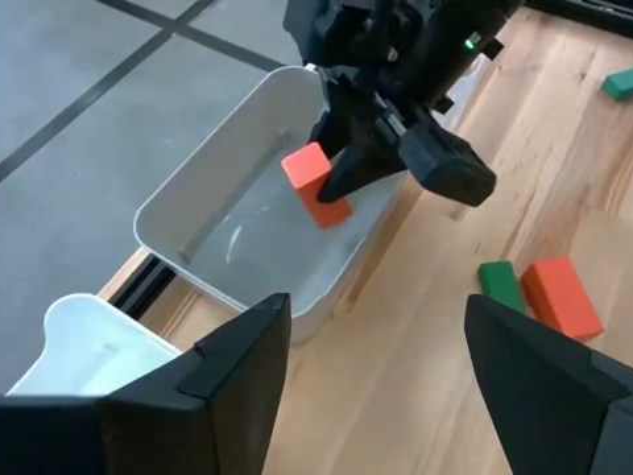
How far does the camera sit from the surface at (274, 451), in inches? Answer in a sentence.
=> The surface at (274, 451) sits 11.2 in from the camera.
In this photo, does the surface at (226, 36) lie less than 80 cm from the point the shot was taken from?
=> No
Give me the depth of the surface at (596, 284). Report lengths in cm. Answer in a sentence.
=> The range from the camera to the surface at (596, 284) is 32.3 cm.
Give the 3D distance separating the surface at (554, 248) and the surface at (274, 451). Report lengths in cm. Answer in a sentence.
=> The actual distance between the surface at (554, 248) and the surface at (274, 451) is close to 26.8 cm.
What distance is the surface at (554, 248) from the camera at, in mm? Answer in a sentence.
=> Along the camera's viewing axis, the surface at (554, 248) is 340 mm out.
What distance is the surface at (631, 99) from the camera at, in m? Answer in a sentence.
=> The distance from the camera to the surface at (631, 99) is 0.418 m.
